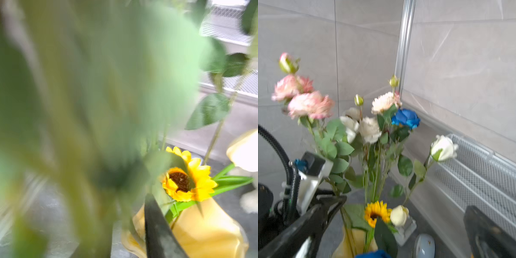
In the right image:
[INFO] the deep blue rose at (405, 118) lateral side: right
[INFO] fingertip plane to the deep blue rose at (405, 118) (metres): 0.27
